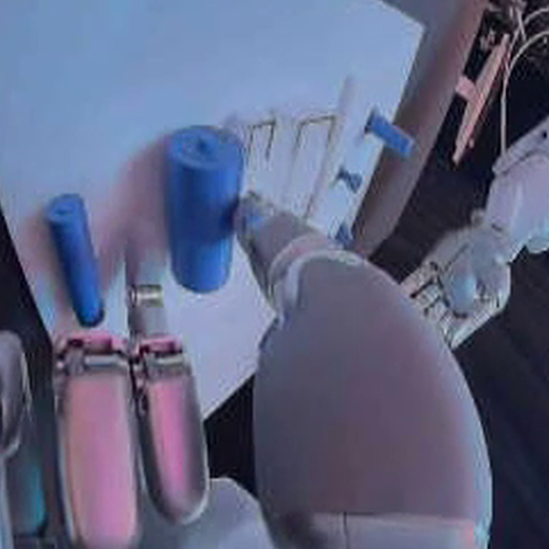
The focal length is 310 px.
Camera-to-thick blue cylinder at pixel column 201, row 206 range?
0.127 m.
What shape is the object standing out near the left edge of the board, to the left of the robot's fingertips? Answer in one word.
Cylinder
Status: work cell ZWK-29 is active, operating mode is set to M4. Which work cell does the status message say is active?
The active work cell is ZWK-29.
What's the camera's distance to the thin blue cylinder at pixel column 74, row 253?
0.094 m.
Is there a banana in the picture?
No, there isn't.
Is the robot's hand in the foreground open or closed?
The hand is partly open, with its thumb and fingers apart.
What's the depth to pixel column 340, row 165?
0.277 m.
